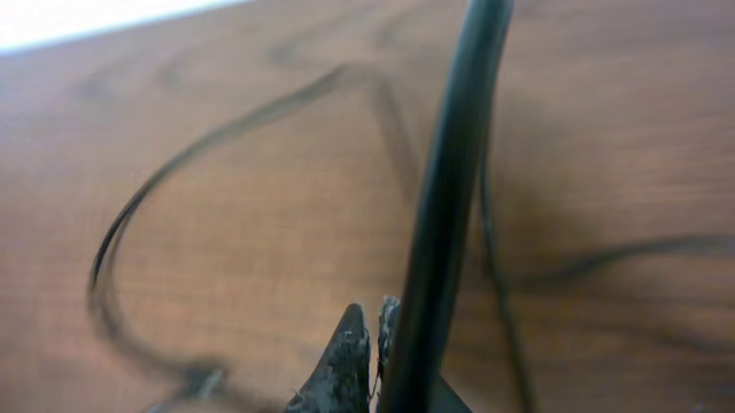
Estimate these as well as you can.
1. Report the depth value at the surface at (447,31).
I'd estimate 29.9 cm.
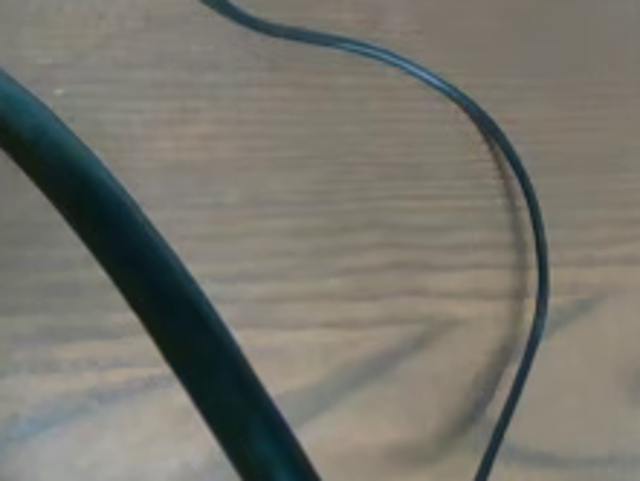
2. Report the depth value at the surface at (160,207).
I'd estimate 33.2 cm.
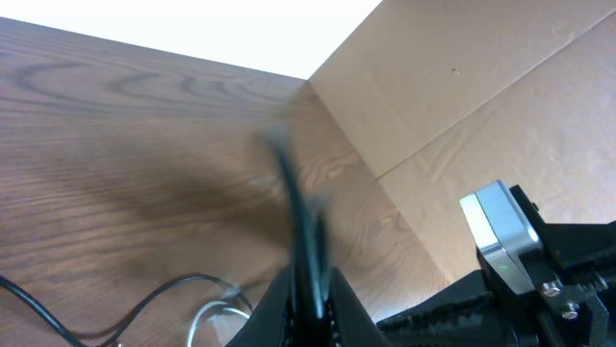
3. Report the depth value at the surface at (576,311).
I'd estimate 15.1 cm.
